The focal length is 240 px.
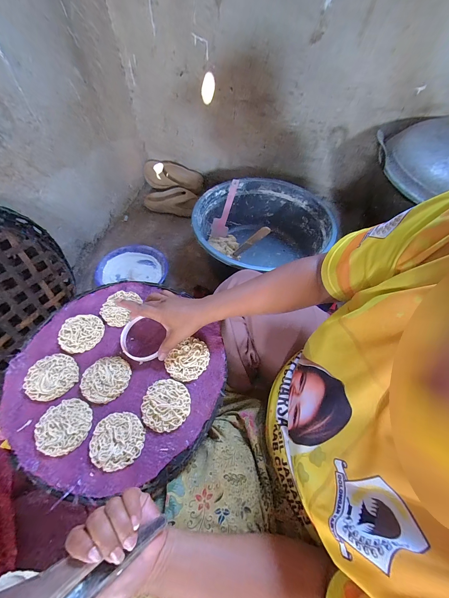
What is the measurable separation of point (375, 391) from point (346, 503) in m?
0.103

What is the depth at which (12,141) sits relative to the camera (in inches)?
20.99

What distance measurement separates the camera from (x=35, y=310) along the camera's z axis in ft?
1.918

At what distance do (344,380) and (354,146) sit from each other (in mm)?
878

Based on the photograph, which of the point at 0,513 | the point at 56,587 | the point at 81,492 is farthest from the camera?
the point at 0,513

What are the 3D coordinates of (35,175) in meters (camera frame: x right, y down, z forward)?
(-0.452, -0.295, 0.594)

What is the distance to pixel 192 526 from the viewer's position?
0.995 feet

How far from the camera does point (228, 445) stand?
38.3 centimetres

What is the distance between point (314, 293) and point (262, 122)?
742 mm

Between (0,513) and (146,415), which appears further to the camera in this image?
(0,513)

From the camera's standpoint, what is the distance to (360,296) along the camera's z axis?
0.284 meters

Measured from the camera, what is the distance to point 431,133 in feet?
1.976

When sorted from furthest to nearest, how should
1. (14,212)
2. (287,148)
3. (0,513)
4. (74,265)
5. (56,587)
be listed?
(287,148) > (74,265) > (14,212) > (0,513) > (56,587)

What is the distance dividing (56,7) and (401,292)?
3.006ft

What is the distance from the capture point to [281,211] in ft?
2.860

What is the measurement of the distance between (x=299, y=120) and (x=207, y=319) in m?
0.800

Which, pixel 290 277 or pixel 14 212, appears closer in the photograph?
pixel 290 277

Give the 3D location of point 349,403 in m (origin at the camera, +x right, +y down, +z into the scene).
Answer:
(0.128, 0.108, 0.247)

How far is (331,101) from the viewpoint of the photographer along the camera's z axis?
29.88 inches

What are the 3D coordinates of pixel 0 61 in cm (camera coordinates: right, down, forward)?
(-43.0, -45.6, 48.0)

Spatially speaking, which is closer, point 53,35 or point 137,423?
point 137,423

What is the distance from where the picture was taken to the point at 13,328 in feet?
1.804

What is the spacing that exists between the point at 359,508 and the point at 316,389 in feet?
0.358
